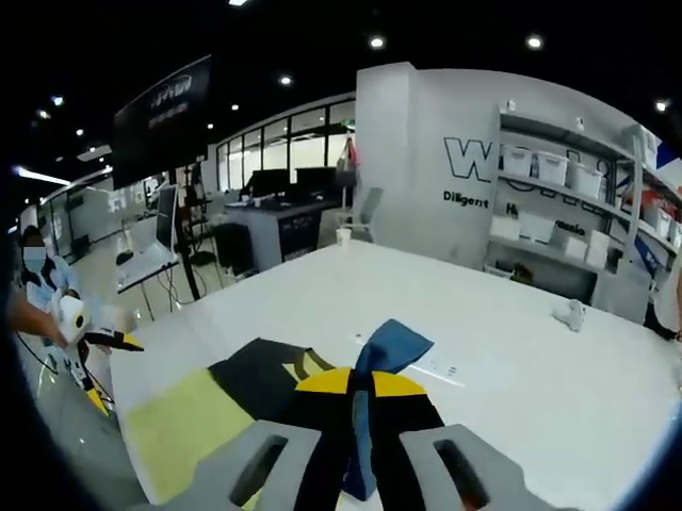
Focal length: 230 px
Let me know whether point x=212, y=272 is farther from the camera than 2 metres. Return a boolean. true
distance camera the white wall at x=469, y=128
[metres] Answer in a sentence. I'd estimate 1.90 metres.
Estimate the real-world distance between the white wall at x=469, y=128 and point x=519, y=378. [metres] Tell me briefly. approx 2.52 metres
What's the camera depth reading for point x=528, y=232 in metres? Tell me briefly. Depth: 1.63 metres.
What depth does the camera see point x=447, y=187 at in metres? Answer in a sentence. I'd say 2.30 metres.
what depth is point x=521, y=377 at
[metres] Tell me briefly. Depth: 0.35 metres.
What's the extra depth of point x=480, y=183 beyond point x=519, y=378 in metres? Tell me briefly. 1.72 metres.
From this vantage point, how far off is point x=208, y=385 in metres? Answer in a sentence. The depth is 0.33 metres.
